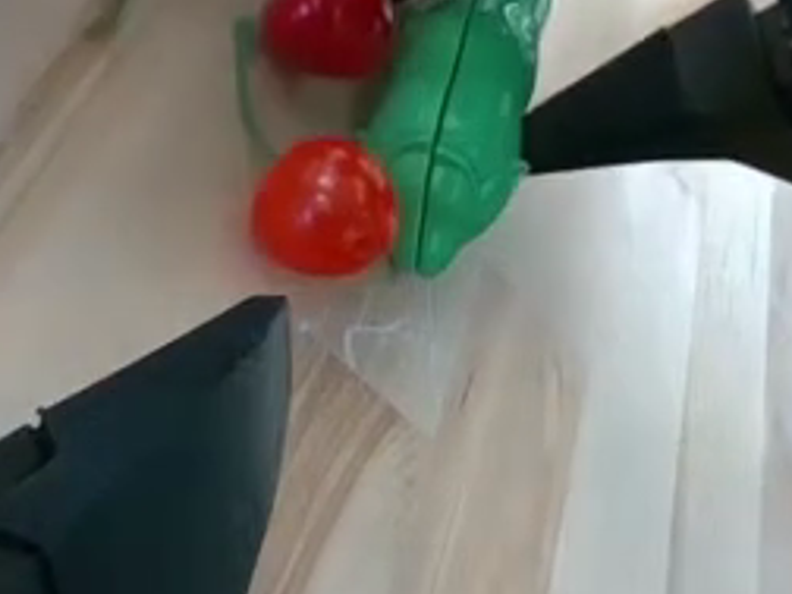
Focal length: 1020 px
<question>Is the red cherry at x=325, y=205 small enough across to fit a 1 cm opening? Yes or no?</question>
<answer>no</answer>
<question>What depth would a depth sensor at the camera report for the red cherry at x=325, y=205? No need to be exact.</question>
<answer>Close to 17 cm.</answer>
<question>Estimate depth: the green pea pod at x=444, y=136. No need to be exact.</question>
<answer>20 cm from the camera.</answer>
